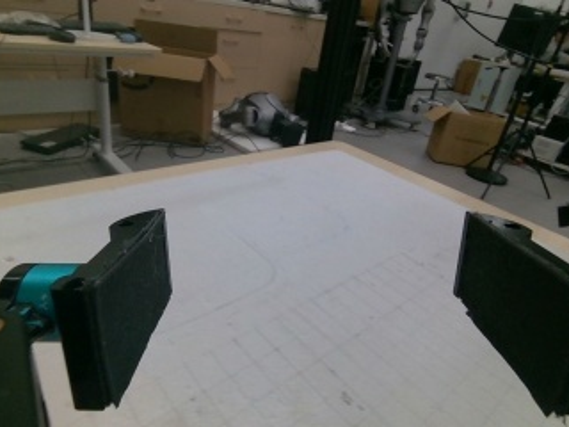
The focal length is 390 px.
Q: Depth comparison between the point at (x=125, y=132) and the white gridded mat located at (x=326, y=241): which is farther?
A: The point at (x=125, y=132)
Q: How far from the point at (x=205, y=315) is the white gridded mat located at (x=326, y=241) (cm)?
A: 16.6cm
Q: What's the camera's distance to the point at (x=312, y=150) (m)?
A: 0.735m
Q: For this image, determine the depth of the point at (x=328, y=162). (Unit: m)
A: 0.628m
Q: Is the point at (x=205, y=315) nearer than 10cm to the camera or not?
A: No
